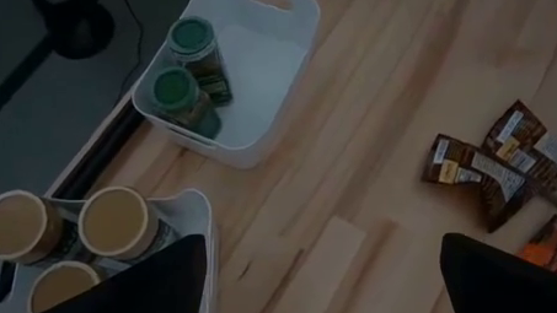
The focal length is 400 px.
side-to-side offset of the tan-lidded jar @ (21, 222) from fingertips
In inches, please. 9.0 to the left
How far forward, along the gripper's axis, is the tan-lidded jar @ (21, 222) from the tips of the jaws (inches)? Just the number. 7.5
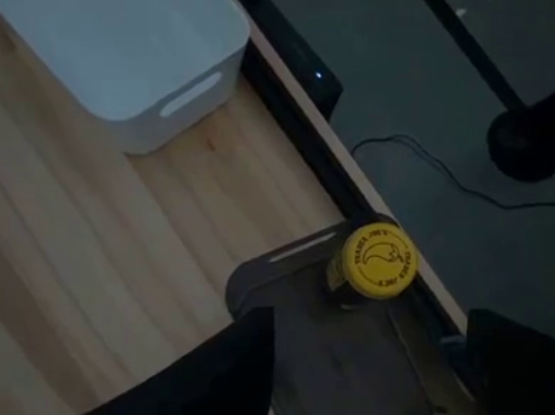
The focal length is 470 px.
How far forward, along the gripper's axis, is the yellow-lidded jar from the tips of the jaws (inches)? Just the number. 7.1
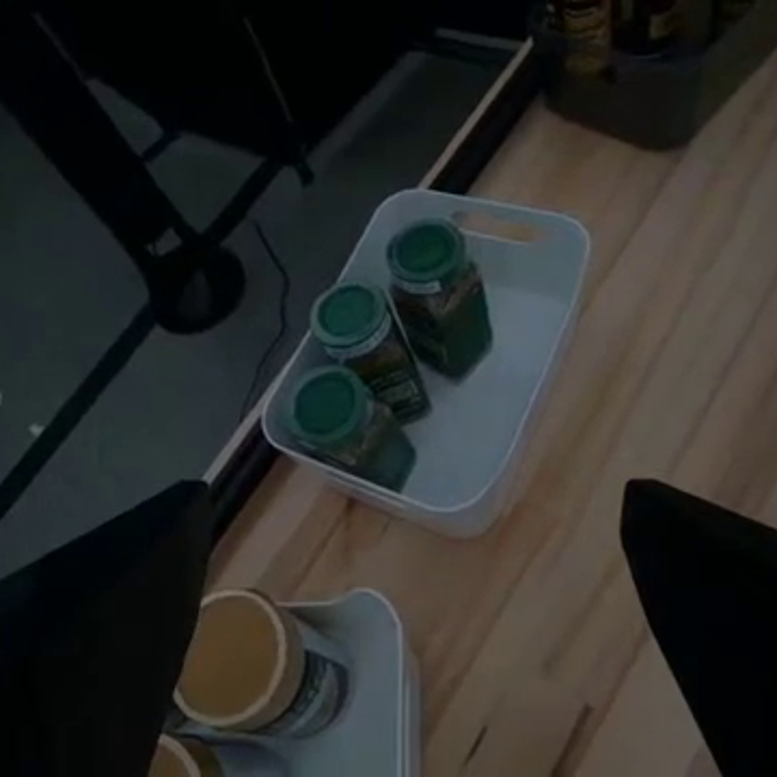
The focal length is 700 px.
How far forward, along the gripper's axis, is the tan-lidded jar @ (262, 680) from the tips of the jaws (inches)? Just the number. 5.5
